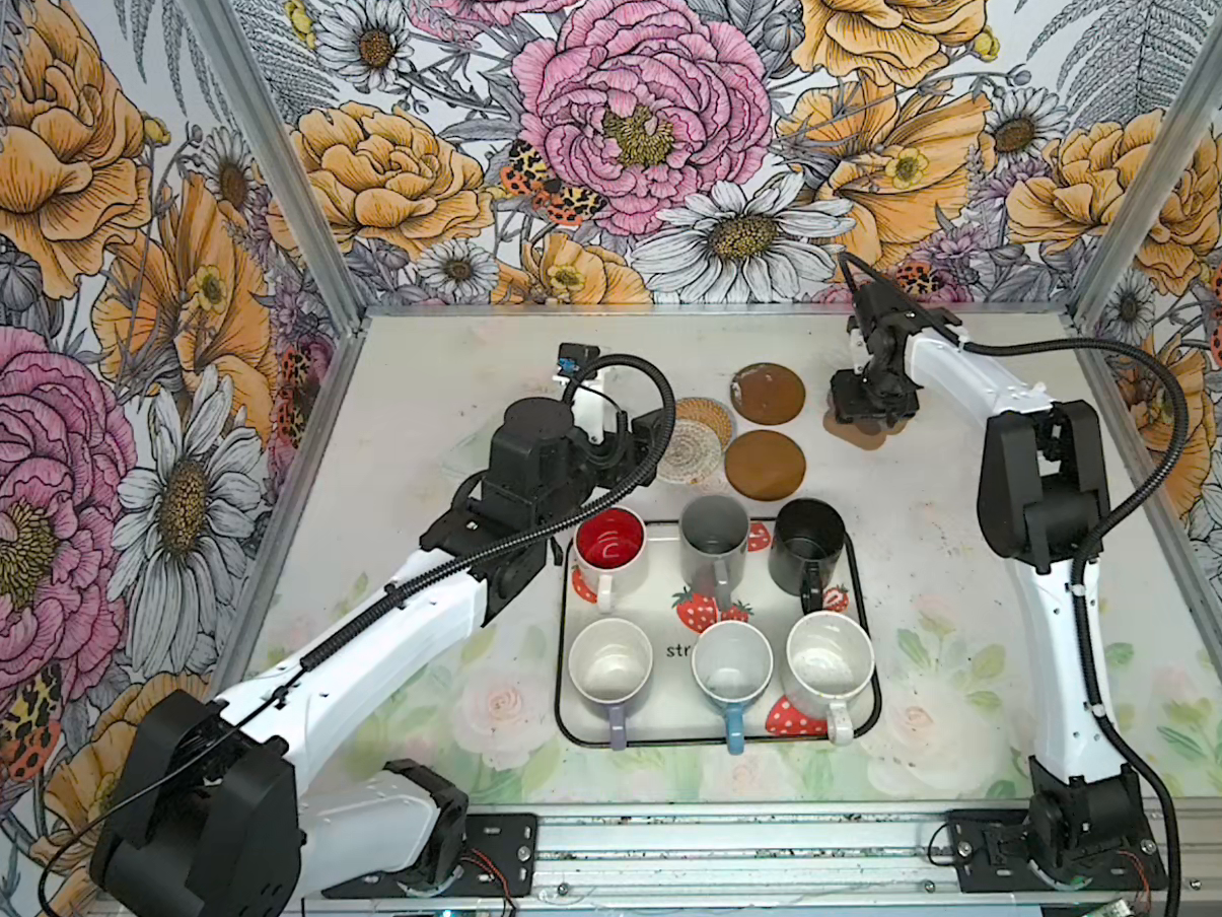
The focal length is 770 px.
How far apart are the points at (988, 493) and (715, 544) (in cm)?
36.0
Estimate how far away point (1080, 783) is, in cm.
65.6
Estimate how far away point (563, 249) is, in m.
1.201
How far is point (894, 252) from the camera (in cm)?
121.0
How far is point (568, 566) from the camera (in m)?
0.936
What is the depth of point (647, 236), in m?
1.182
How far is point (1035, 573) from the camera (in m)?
0.654
